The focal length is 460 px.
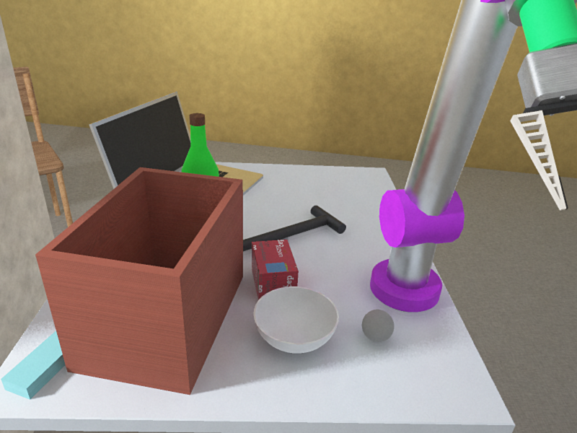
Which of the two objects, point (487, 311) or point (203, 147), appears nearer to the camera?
point (203, 147)

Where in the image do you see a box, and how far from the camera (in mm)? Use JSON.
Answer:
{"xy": [272, 266], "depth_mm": 860}

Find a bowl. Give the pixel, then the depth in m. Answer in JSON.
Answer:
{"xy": [296, 319], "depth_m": 0.829}

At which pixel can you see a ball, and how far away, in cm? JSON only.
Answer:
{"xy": [378, 325], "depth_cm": 76.6}

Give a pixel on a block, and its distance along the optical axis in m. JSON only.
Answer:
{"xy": [35, 369], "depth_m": 0.683}

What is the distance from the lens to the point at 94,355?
2.226 feet

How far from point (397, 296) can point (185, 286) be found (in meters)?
0.429

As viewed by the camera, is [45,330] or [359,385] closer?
[359,385]

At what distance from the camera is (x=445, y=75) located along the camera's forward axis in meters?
0.660

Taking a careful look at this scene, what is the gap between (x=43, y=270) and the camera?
61.4cm

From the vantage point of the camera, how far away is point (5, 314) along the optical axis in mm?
1315

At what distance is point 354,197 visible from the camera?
1.282 meters

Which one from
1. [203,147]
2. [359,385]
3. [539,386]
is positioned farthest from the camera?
[539,386]

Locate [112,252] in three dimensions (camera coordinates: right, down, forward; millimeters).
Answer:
(-298, 62, 775)

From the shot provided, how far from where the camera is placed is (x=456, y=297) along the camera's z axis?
2206 millimetres

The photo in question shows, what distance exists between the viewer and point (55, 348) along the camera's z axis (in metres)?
0.720

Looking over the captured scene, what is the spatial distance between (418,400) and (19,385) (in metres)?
0.586

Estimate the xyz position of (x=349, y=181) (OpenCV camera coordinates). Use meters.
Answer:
(0.183, -0.105, 1.373)

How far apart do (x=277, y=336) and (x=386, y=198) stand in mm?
317

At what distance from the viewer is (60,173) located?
2.237 metres

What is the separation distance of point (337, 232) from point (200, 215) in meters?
0.367
